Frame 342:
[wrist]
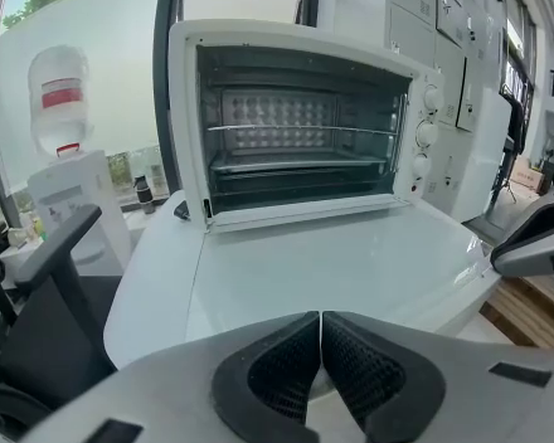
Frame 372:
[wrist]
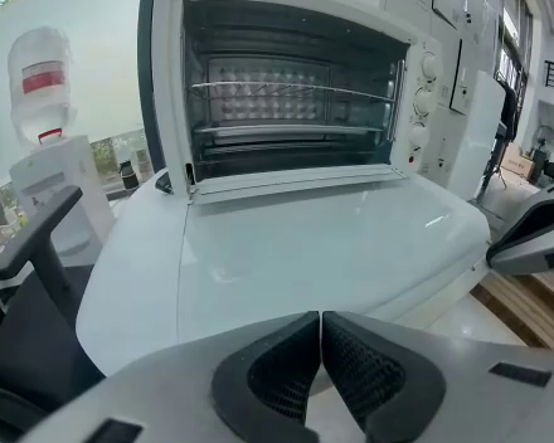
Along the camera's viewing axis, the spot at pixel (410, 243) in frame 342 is 25.0 cm out.
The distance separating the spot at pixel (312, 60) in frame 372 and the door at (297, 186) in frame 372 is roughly 31.8 cm.
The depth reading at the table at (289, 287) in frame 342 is 20.4 cm.
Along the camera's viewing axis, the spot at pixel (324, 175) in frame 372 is 27.3 cm out.
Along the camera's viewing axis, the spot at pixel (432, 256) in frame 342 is 21.8 cm out.
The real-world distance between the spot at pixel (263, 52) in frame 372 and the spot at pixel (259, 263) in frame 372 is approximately 40.7 cm.
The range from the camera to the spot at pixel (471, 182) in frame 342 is 90.7 cm.
